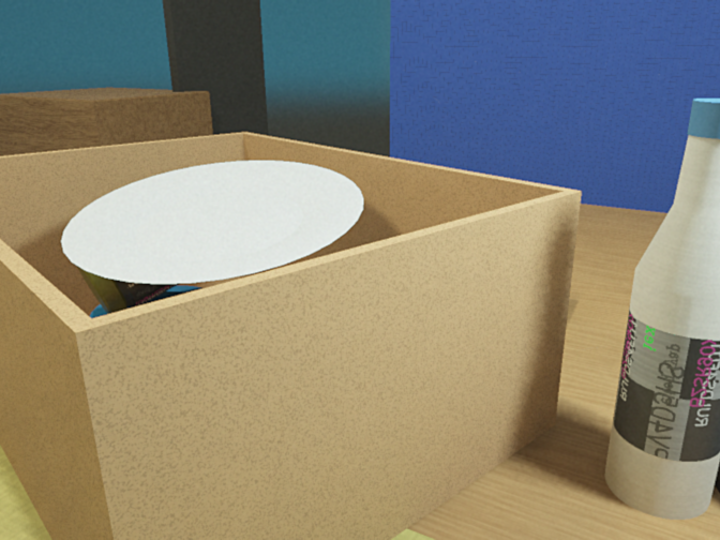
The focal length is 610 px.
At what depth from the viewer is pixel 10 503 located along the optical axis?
37.1cm

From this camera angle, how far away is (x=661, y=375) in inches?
12.80

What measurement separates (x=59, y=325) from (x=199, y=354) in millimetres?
47

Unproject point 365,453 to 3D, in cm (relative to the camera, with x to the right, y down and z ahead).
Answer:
(0.3, 9.1, 30.3)

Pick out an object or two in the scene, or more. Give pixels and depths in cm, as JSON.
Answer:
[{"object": "bottle", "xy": [688, 325], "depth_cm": 31.0}, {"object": "plate", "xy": [212, 222], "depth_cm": 45.6}]

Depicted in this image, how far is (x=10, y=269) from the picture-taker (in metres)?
0.252

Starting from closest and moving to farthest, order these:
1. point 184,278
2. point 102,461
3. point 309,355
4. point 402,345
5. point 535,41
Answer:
1. point 102,461
2. point 309,355
3. point 402,345
4. point 184,278
5. point 535,41

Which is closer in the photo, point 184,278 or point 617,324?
point 184,278

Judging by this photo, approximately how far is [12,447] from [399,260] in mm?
273

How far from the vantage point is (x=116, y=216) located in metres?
0.459

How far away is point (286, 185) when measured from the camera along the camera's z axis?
50.1 cm

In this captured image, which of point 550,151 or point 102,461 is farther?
point 550,151

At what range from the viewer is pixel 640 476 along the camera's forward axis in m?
0.349

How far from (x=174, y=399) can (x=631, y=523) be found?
0.893 ft

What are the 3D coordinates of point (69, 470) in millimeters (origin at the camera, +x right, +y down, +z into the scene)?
(-120, 83, 257)

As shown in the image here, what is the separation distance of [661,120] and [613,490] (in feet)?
2.533

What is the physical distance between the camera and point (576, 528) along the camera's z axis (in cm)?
34.3

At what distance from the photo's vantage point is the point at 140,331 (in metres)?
0.209
